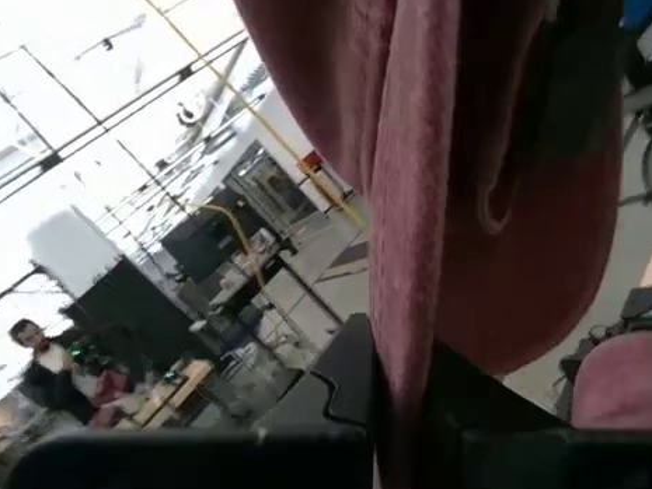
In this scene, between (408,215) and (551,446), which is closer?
(551,446)

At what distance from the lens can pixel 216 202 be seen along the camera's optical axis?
2.929 metres

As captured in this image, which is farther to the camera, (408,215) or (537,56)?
(537,56)

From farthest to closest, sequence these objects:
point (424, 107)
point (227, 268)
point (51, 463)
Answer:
point (227, 268), point (424, 107), point (51, 463)

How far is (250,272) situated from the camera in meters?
2.859

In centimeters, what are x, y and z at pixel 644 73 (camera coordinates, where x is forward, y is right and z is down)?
(82.7, 59.2, -31.8)

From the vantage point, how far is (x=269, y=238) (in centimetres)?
300.5

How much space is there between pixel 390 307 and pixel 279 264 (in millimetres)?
3048

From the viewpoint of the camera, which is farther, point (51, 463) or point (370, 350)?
point (370, 350)

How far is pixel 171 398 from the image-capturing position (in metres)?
2.331

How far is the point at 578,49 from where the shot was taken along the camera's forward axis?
0.100 m

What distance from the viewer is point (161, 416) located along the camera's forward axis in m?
2.276

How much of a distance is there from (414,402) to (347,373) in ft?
0.043

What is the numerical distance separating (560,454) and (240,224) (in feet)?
9.628

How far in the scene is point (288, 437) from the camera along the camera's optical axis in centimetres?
3.6

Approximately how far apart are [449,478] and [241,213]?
2.929 meters

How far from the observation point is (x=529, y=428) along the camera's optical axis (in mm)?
57

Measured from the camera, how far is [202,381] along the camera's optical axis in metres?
2.349

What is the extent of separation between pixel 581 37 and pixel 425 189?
0.064 m

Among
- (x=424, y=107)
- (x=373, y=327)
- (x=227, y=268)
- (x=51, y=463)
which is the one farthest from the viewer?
(x=227, y=268)

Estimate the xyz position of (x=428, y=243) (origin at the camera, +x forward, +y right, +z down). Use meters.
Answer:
(0.070, 0.016, 0.000)

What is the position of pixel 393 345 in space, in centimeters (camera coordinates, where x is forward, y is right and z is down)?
(7.9, 1.2, 1.8)

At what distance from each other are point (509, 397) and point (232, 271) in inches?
115.92
